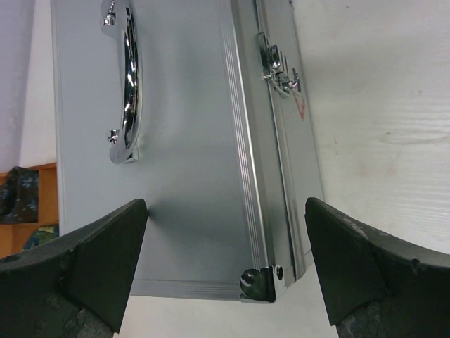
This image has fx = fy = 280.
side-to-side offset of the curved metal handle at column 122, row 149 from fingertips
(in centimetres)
My estimate is 5.5 centimetres to the left.
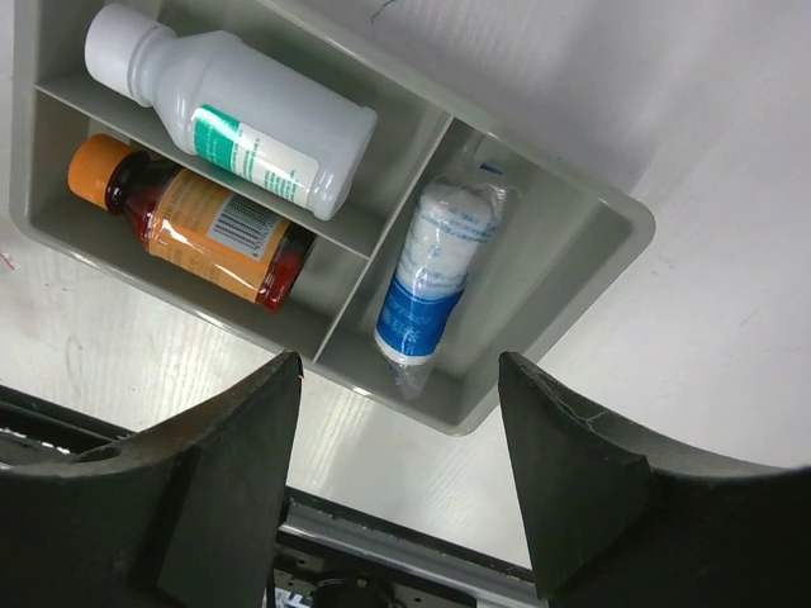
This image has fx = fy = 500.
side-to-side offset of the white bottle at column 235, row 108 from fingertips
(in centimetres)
My estimate is 5.6 centimetres to the left.
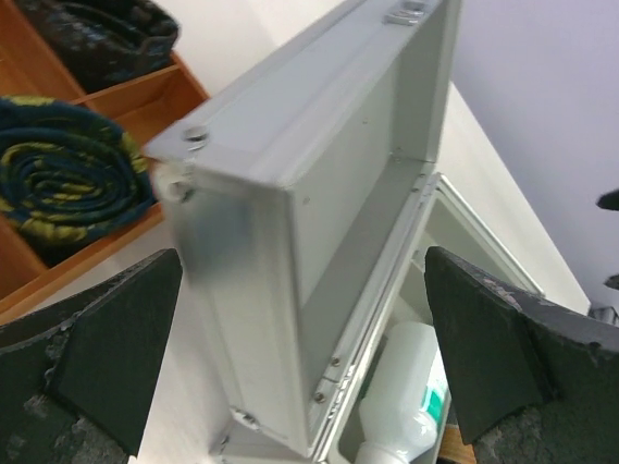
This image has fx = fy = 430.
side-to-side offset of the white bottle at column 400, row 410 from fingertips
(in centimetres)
My estimate is 5.5 centimetres to the right.
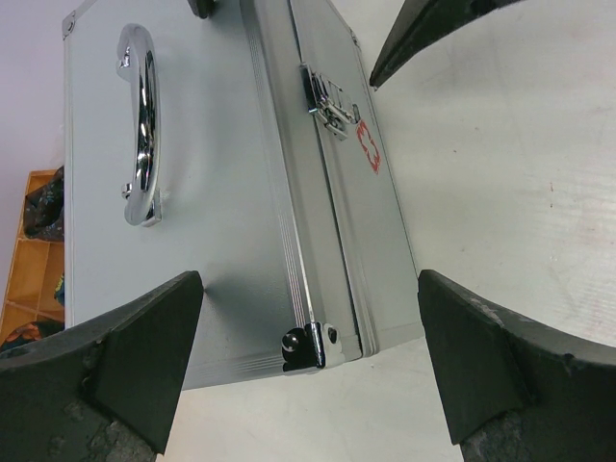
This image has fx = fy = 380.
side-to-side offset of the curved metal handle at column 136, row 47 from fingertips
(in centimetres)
My estimate is 7.7 centimetres to the left.
